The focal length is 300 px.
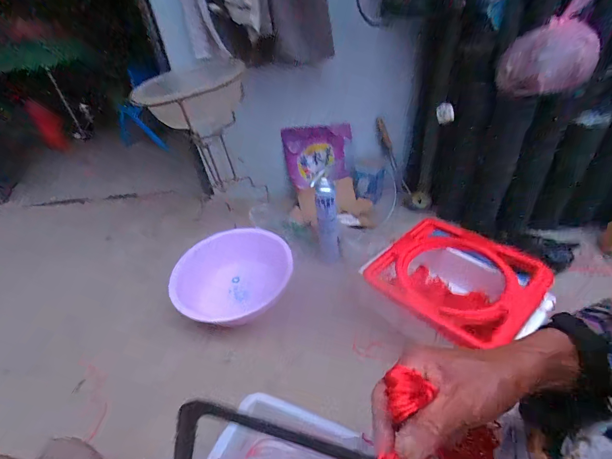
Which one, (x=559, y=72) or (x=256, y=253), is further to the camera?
(x=256, y=253)

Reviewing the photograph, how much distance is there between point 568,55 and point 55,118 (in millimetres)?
1556

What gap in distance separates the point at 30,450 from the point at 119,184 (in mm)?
904

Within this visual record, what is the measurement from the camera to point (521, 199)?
3.563 ft

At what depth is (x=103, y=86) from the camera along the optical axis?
1.012 m

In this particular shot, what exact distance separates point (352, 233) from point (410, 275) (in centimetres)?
27.3

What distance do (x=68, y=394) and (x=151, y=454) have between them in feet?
0.892

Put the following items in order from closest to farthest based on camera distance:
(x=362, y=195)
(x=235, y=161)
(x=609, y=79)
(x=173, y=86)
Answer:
(x=609, y=79), (x=173, y=86), (x=235, y=161), (x=362, y=195)

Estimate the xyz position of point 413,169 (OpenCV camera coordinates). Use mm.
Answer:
(421, -233, 1181)

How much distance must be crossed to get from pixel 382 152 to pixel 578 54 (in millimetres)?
670

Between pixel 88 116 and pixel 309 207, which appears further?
pixel 309 207

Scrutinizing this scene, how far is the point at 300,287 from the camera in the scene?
113.1cm

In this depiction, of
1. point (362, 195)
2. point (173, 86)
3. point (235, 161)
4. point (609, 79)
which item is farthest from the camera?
point (362, 195)

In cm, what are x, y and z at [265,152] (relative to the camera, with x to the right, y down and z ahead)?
(-17.8, -33.5, 131.3)

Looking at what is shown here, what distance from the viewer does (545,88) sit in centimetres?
81.5

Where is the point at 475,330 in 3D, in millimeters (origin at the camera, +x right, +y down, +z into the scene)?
(371, 223, 661)

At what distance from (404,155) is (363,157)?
0.674ft

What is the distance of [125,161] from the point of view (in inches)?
47.22

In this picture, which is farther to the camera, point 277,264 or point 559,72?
point 277,264

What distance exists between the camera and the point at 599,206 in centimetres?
100.8

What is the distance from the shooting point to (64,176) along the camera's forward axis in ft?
3.838

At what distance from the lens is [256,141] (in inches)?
49.28

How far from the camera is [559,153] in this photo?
3.102 feet
